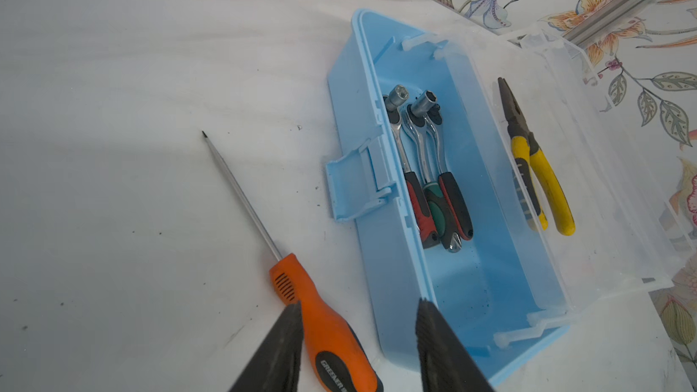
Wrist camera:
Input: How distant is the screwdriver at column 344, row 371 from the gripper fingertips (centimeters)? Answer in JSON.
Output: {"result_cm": 9.8}
